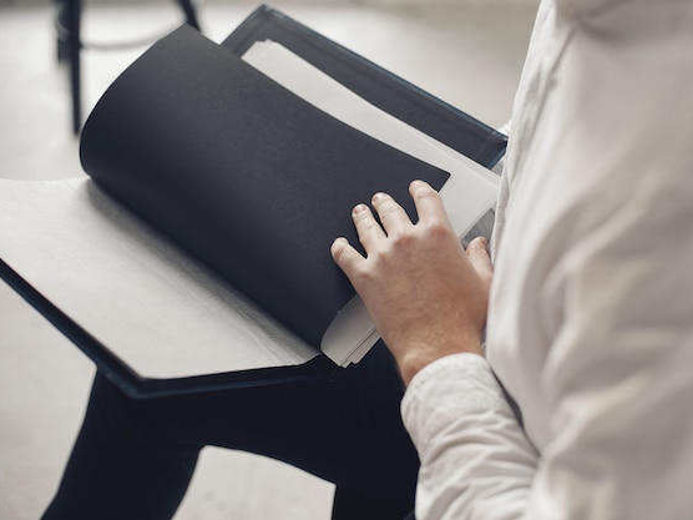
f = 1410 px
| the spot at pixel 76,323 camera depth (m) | 1.42 |
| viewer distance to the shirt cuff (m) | 1.36 |
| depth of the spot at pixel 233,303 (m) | 1.52 |
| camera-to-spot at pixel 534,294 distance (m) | 1.25 |
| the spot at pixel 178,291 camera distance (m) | 1.52 |
